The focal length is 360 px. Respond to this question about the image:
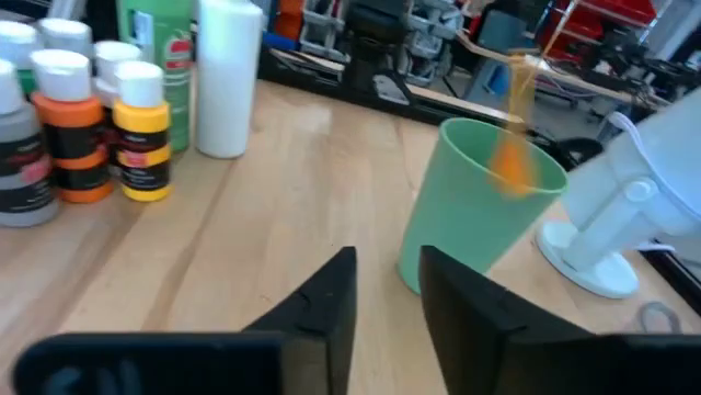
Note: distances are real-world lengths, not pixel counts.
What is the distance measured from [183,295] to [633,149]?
14.18 inches

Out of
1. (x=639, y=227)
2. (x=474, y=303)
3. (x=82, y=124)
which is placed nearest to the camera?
(x=474, y=303)

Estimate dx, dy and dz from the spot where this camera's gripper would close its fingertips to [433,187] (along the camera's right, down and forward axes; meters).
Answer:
(0.043, -0.027, 0.125)

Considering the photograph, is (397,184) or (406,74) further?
(406,74)

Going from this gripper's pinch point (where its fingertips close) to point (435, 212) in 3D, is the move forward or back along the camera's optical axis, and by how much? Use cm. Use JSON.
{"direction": "forward", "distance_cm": 12.6}

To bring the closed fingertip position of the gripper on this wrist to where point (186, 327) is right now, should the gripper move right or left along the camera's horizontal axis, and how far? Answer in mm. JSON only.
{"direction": "left", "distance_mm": 107}

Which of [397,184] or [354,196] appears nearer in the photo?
[354,196]

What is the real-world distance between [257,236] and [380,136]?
26.3cm

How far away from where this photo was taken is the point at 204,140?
333 mm

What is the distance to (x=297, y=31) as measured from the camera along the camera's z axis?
2152mm

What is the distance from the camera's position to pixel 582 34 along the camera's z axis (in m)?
3.550

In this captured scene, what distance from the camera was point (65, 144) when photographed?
0.739 ft

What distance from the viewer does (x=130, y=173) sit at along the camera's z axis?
25.6 centimetres

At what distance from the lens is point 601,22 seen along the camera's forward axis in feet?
11.577

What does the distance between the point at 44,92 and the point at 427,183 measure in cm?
24.1

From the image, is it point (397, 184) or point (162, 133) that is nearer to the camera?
point (162, 133)

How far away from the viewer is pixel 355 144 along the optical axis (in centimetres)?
44.9

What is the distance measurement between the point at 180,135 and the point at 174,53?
2.98 inches

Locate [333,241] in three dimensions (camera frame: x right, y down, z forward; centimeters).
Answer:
(-1.6, 3.5, 30.0)

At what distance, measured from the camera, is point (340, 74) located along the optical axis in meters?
0.556

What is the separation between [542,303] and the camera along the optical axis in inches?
12.36

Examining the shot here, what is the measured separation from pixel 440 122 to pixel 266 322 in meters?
0.555

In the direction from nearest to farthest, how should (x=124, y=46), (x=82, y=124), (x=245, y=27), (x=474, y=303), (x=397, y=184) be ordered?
(x=474, y=303) < (x=82, y=124) < (x=124, y=46) < (x=245, y=27) < (x=397, y=184)

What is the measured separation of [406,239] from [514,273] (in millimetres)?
133

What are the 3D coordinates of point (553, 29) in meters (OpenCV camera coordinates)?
(1.938, -1.641, 3.406)

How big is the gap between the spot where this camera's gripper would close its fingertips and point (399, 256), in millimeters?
186

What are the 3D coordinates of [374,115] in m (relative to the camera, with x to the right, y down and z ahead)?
(0.033, -0.128, 0.543)
